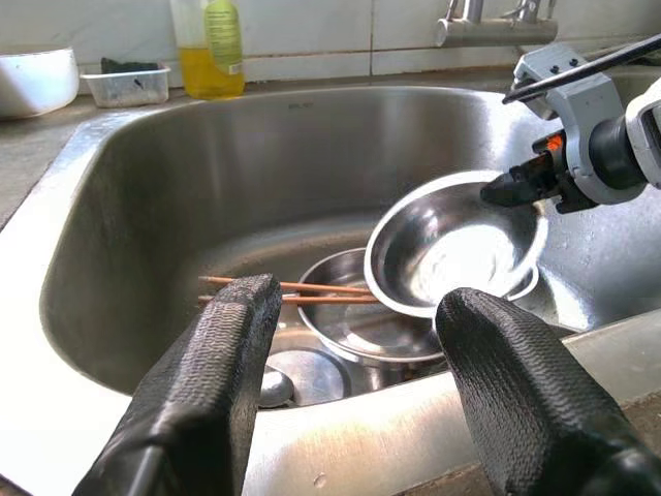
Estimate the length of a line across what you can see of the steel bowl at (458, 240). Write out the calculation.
True size ≈ 15.3 cm
Endpoints: (364, 270), (542, 215)
Size in pixels = sqrt((542 - 364)^2 + (270 - 215)^2) = 186 px
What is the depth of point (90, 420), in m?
0.10
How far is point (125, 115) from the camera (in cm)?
41.1
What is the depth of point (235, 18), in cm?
45.1
